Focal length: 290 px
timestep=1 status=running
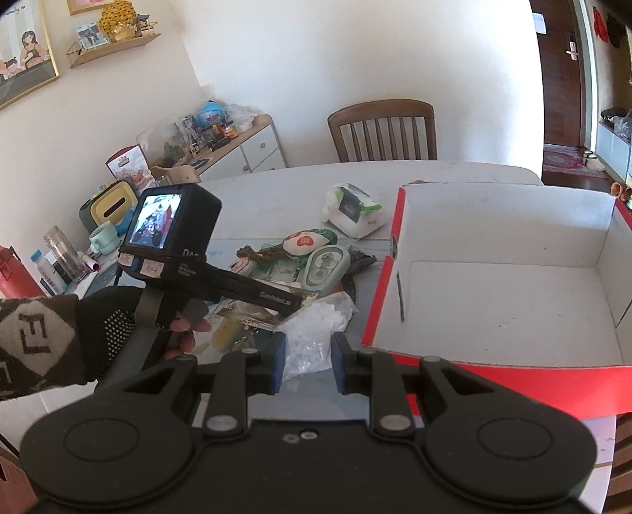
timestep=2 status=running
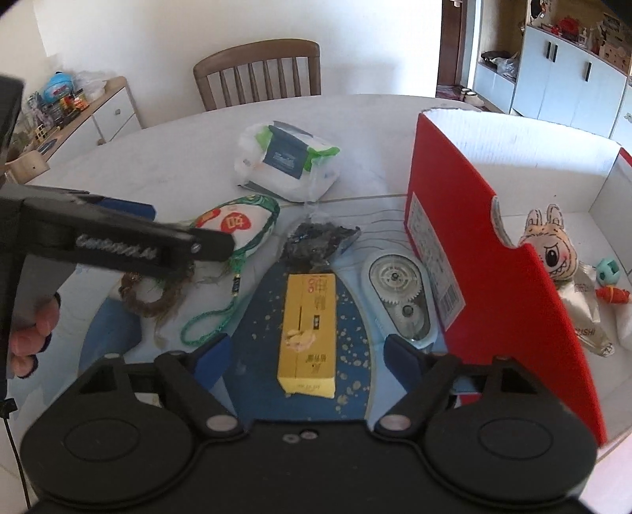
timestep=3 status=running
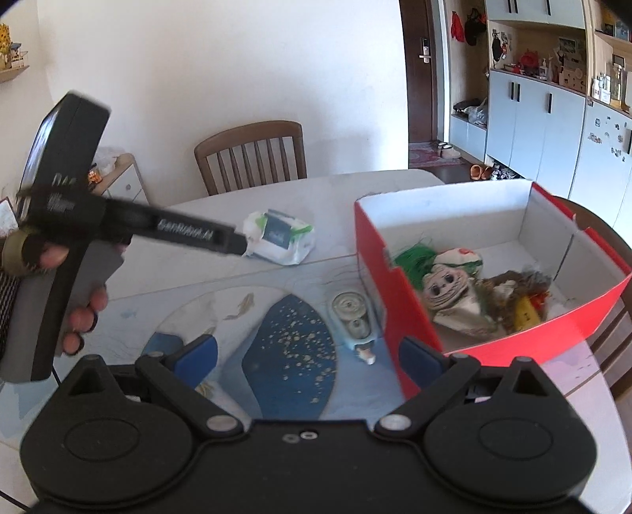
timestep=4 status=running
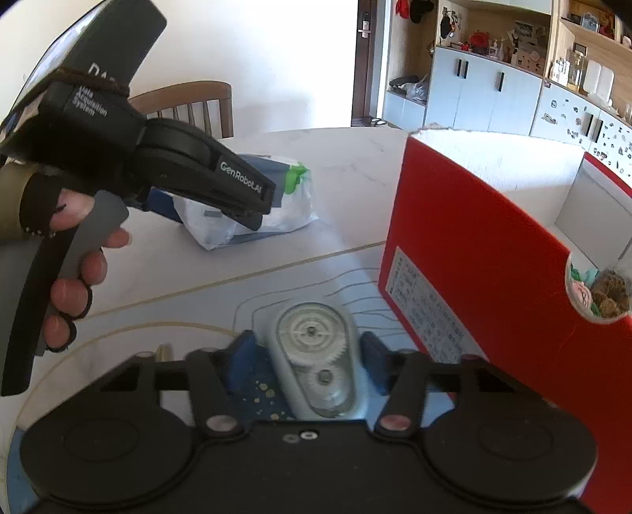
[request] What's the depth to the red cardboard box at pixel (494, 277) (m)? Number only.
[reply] 0.102
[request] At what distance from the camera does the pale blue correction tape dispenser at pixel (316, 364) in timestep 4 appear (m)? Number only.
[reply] 0.129
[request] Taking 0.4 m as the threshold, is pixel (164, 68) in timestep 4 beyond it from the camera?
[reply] yes
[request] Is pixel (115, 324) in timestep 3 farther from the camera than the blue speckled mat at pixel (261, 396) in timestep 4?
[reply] yes
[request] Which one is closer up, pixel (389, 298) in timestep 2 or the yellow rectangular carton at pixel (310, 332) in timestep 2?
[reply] yellow rectangular carton at pixel (310, 332) in timestep 2
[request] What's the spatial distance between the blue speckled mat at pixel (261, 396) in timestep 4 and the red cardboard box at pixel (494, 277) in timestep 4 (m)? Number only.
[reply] 0.124
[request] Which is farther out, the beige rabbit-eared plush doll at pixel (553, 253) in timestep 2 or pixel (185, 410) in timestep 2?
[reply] beige rabbit-eared plush doll at pixel (553, 253) in timestep 2
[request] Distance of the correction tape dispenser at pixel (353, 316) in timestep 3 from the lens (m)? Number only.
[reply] 0.316
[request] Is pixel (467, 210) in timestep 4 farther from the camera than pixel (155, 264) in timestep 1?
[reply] no
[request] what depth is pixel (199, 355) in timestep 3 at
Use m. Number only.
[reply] 0.105
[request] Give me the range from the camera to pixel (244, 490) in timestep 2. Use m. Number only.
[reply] 0.038
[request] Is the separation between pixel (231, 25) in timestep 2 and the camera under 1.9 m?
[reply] yes
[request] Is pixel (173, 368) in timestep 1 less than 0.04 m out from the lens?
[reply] no
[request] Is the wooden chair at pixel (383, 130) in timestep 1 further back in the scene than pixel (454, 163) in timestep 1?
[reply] yes
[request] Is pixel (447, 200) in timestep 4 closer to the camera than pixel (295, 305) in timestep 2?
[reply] yes
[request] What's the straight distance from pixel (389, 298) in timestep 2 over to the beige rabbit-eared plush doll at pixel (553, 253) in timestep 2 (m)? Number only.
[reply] 0.123
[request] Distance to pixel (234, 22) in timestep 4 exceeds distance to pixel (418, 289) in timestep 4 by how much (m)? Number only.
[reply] 0.563
